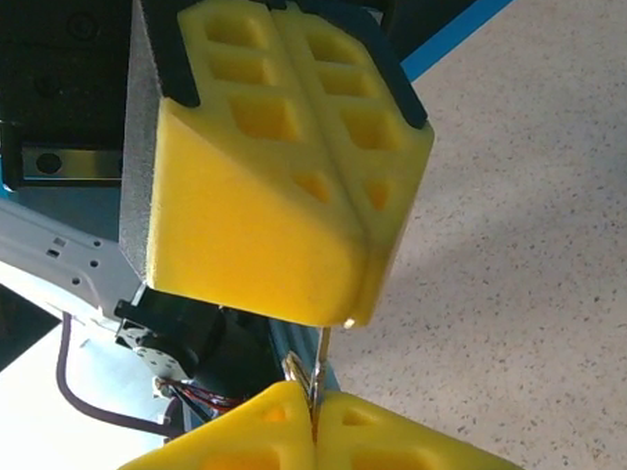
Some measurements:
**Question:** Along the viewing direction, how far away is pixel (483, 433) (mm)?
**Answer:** 354 mm.

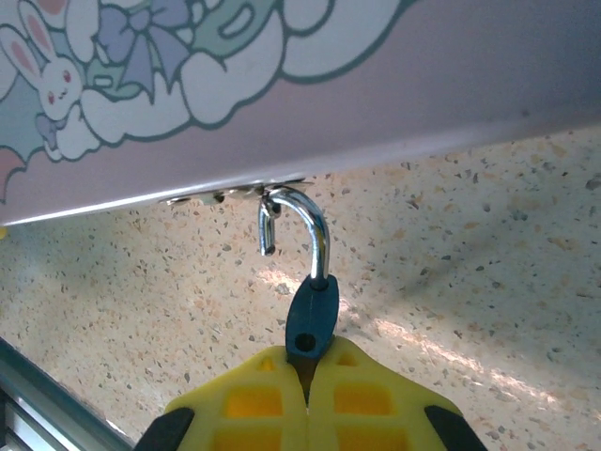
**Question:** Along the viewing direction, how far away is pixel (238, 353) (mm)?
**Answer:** 160 mm.

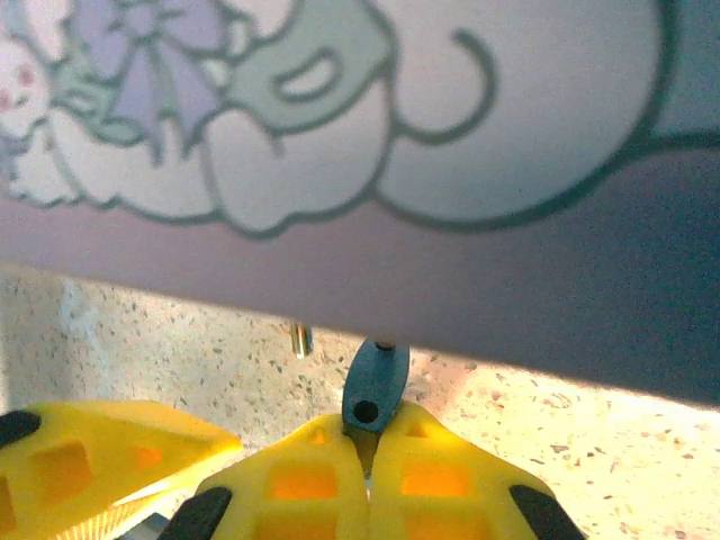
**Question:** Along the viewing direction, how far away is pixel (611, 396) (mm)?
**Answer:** 102 mm.

